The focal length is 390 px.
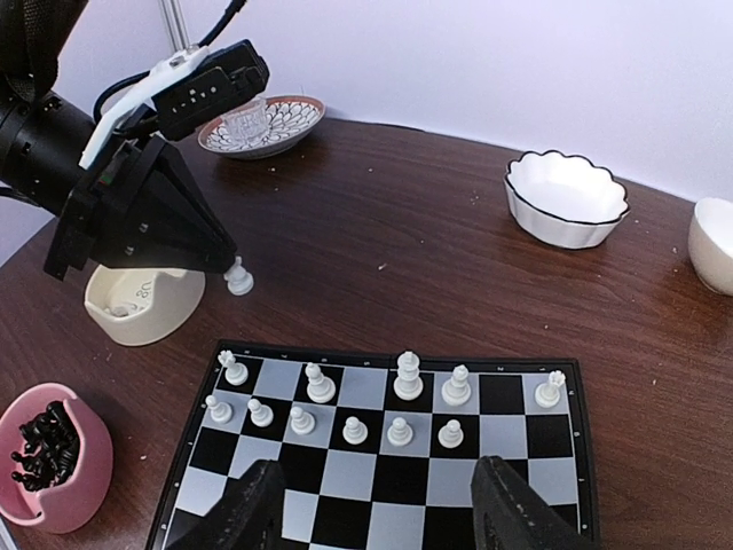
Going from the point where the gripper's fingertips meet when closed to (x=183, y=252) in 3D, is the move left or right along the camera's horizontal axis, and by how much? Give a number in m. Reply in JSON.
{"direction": "left", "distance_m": 0.110}

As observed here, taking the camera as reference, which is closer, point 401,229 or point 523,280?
point 523,280

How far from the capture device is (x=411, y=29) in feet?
1.607

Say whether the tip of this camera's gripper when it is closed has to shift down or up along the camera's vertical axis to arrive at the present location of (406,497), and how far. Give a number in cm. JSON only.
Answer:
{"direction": "down", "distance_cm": 8.0}

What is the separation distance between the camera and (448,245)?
37.9 centimetres

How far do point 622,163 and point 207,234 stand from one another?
1.772 feet

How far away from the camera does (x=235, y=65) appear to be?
0.139 meters

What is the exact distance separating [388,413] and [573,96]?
46.7cm

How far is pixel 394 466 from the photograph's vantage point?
220mm

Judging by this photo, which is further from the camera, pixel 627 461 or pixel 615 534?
pixel 627 461

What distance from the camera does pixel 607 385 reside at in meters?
0.255

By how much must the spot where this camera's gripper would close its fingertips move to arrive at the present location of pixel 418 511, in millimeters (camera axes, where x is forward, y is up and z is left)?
(106, -86, -26)

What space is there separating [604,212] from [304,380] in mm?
349

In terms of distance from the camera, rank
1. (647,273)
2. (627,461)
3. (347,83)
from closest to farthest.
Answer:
(627,461), (647,273), (347,83)

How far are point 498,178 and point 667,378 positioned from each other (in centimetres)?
30.7

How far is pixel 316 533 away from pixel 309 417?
0.077 m

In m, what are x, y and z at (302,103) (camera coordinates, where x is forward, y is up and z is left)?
(0.622, 0.290, 0.120)

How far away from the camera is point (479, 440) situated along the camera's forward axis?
0.226 m

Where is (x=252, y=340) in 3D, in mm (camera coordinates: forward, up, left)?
(317, -58, 102)

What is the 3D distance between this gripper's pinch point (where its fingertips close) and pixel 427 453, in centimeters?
14.8

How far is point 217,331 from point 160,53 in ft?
2.311

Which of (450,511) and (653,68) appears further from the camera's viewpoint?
(653,68)

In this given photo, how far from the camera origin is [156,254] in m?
0.197

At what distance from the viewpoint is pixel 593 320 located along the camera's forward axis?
0.300 meters

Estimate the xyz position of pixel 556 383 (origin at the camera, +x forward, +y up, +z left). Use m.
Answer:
(0.240, -0.077, -0.127)

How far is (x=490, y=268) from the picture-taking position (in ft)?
1.163

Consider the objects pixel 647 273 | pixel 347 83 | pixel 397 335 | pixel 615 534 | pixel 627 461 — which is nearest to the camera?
pixel 615 534
